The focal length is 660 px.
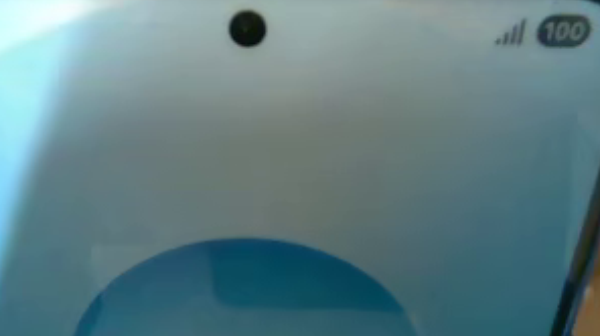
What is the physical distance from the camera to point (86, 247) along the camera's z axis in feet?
0.224

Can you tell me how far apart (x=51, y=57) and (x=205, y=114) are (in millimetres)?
15

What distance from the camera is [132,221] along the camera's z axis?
2.65 inches

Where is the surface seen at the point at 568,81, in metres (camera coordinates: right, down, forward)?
(0.024, -0.008, 0.063)

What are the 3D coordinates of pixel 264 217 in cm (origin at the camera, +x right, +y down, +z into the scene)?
(-0.4, 0.5, 6.8)

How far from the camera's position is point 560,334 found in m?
0.076

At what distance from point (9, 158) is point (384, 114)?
0.037 m

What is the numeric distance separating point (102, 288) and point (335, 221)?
0.087ft

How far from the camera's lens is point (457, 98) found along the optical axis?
63mm

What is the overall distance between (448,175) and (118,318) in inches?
1.54

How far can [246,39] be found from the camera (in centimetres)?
6.0

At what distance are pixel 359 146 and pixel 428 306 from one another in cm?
2.1

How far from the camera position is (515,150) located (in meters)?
0.066

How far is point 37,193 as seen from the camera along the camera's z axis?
6.5cm

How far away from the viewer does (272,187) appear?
0.066m

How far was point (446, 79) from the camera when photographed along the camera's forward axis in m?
0.062

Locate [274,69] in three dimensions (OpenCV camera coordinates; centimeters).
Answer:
(-0.2, -0.9, 6.1)

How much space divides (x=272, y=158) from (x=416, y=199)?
1.5 centimetres
